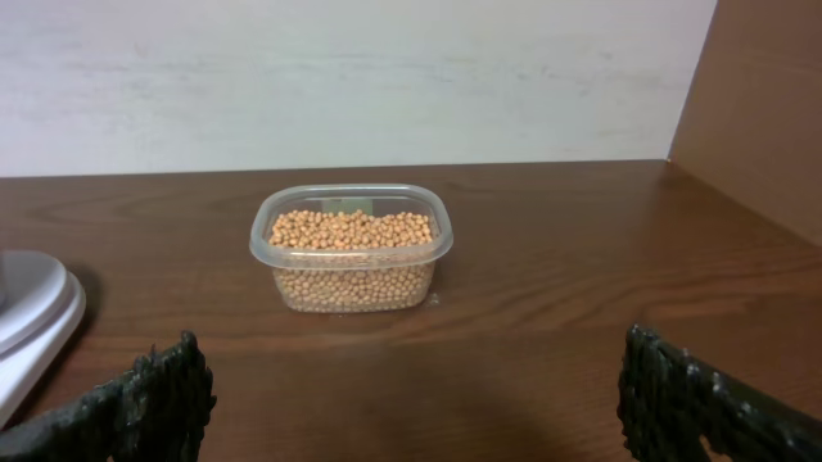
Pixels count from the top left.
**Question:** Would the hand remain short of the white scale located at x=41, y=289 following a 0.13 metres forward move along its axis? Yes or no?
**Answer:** Yes.

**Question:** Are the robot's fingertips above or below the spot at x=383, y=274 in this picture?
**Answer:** Below.

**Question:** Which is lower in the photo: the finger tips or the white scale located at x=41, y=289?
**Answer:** The finger tips.

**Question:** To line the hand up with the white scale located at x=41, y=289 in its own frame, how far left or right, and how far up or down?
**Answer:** 276 millimetres to the left / 99 millimetres down.

